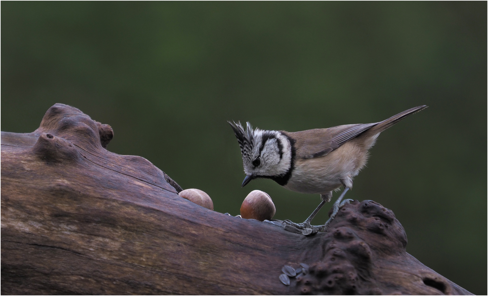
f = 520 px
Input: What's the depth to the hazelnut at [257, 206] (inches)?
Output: 11.0 inches.
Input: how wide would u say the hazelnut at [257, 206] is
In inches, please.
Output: 0.7 inches.
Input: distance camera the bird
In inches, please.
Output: 11.1 inches.
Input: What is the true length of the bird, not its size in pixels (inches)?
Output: 4.2 inches.
